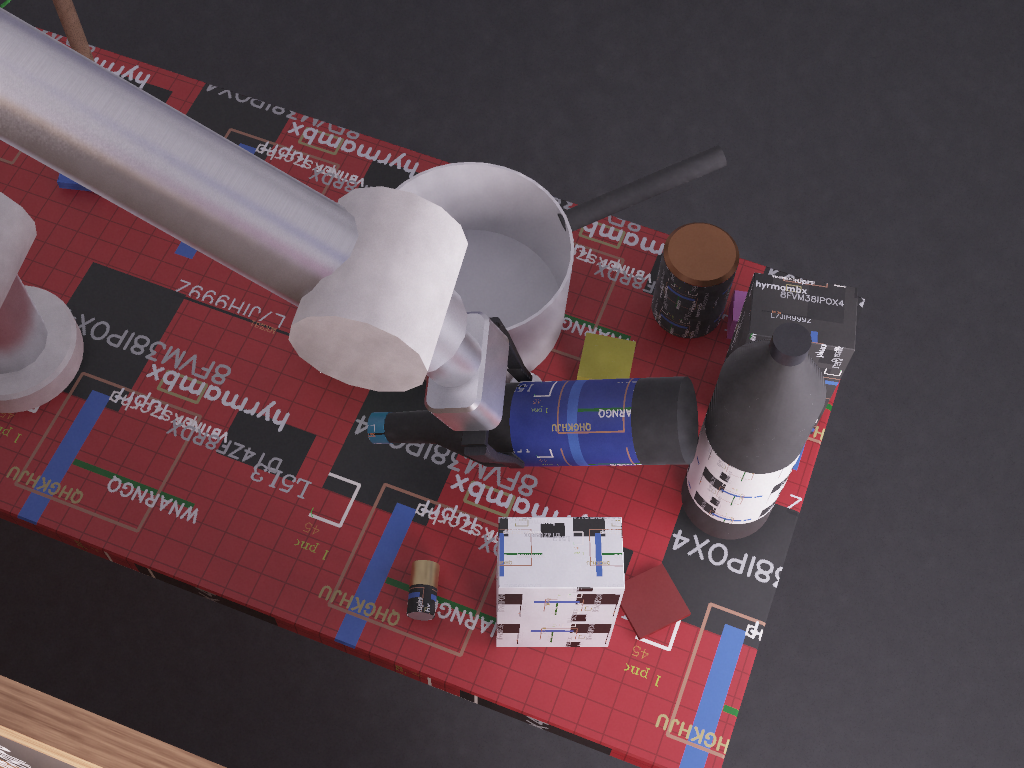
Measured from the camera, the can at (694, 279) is 4.3 feet away.
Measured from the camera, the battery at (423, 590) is 4.1 feet away.
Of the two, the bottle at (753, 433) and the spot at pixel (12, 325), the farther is the spot at pixel (12, 325).
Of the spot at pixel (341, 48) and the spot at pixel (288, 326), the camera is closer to the spot at pixel (288, 326).
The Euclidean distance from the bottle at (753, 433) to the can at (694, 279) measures 0.8 feet.
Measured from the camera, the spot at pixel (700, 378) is 4.5 feet away.
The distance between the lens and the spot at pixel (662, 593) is 4.1 feet.
